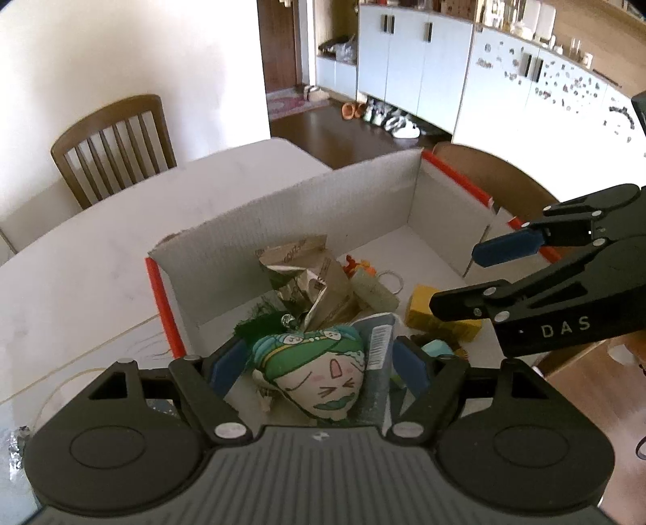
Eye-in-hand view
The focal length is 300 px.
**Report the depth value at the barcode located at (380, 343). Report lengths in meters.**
approx. 0.192 meters

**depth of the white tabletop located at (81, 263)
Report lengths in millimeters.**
approx. 343 millimeters

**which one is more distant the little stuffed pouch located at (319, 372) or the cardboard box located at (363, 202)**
the cardboard box

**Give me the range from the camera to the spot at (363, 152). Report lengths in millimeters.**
approx. 1948 millimeters

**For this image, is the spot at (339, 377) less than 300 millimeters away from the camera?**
yes

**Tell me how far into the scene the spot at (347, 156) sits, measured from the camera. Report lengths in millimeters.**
approx. 1914 millimeters

